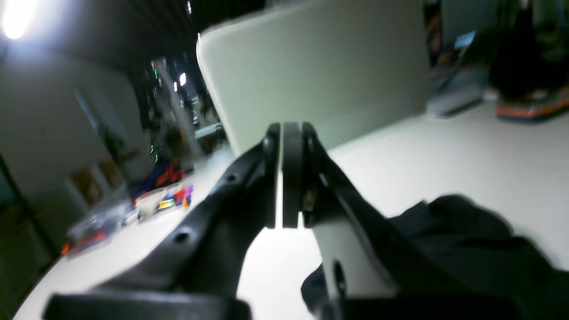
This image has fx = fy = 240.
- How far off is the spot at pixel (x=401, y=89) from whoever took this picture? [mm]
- 752 mm
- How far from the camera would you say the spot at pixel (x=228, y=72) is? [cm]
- 63.0 cm
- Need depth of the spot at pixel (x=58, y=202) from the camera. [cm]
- 206.3 cm
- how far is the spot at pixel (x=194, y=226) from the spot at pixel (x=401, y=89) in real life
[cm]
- 82.2 cm
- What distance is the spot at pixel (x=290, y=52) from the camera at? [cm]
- 65.4 cm
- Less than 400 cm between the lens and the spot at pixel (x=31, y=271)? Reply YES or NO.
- YES
